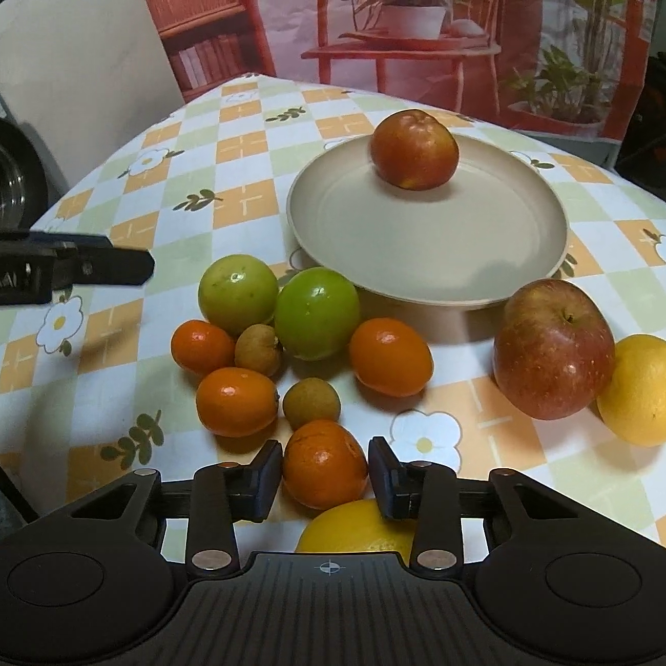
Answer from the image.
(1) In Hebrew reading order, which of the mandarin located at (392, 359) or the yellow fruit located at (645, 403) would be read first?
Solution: the yellow fruit
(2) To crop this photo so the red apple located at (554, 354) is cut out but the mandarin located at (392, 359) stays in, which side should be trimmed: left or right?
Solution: right
